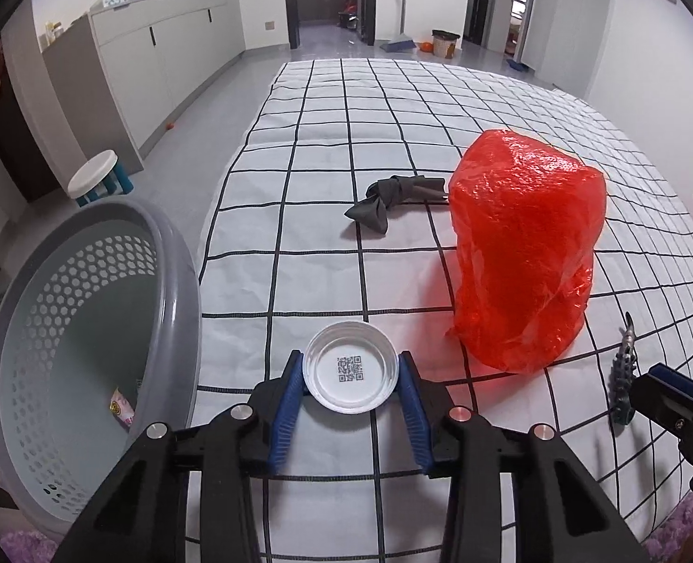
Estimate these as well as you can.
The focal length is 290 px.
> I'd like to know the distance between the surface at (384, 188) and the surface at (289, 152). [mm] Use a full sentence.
From the surface at (384, 188) to the surface at (289, 152) it is 97 mm.
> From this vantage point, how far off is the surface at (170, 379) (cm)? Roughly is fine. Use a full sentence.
Seen from the camera, the surface at (170, 379) lies at a depth of 10 cm.
